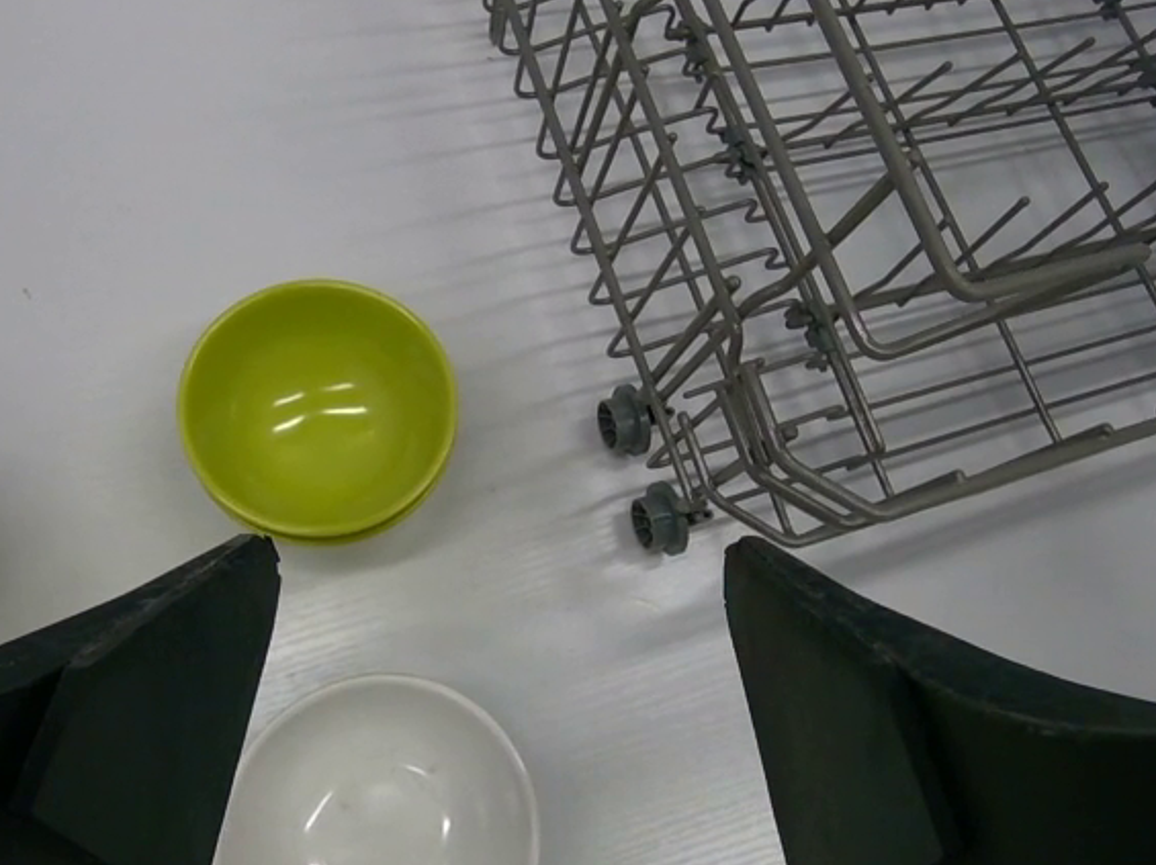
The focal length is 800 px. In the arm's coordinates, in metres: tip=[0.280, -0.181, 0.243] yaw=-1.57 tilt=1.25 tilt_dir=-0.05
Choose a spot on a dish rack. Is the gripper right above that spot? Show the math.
Dish rack: at (876, 195)
Spot straight below the gripper: (442, 676)
Gap right in the image: about 0.097 m
Gap up in the image: about 0.099 m
Image right, in the arm's axes = (cos(yaw), sin(yaw)) = (cos(-1.57), sin(-1.57)) = (0.001, -1.000)
Image up, in the arm's axes = (-sin(yaw), cos(yaw)) = (1.000, 0.001)
Move = gap right * image right + gap up * image up = 0.097 * (0.001, -1.000) + 0.099 * (1.000, 0.001) = (0.099, -0.097) m
Target = tip + move = (0.280, -0.181) + (0.099, -0.097) = (0.379, -0.278) m
Distance to move = sqrt(0.099^2 + (-0.097)^2) = 0.139 m
Lined up (within 0.02 m)? 0.139 >= 0.02, so no
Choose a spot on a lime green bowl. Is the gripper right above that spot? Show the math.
Lime green bowl: at (316, 395)
Spot straight below the gripper: (442, 676)
Gap right in the image: about -0.064 m
Gap up in the image: about 0.122 m
Image right, in the arm's axes = (cos(yaw), sin(yaw)) = (cos(-1.57), sin(-1.57)) = (0.001, -1.000)
Image up, in the arm's axes = (-sin(yaw), cos(yaw)) = (1.000, 0.001)
Move = gap right * image right + gap up * image up = -0.064 * (0.001, -1.000) + 0.122 * (1.000, 0.001) = (0.122, 0.064) m
Target = tip + move = (0.280, -0.181) + (0.122, 0.064) = (0.402, -0.117) m
Distance to move = sqrt(0.122^2 + 0.064^2) = 0.138 m
Lined up (within 0.02 m)? 0.138 >= 0.02, so no
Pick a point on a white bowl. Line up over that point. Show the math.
White bowl: at (379, 825)
Spot straight below the gripper: (442, 676)
Gap right in the image: about -0.025 m
Gap up in the image: about -0.061 m
Image right, in the arm's axes = (cos(yaw), sin(yaw)) = (cos(-1.57), sin(-1.57)) = (0.001, -1.000)
Image up, in the arm's axes = (-sin(yaw), cos(yaw)) = (1.000, 0.001)
Move = gap right * image right + gap up * image up = -0.025 * (0.001, -1.000) + (-0.061) * (1.000, 0.001) = (-0.061, 0.025) m
Target = tip + move = (0.280, -0.181) + (-0.061, 0.025) = (0.219, -0.156) m
Distance to move = sqrt((-0.061)^2 + 0.025^2) = 0.066 m
Lined up already (within 0.02 m)? 0.066 >= 0.02, so no
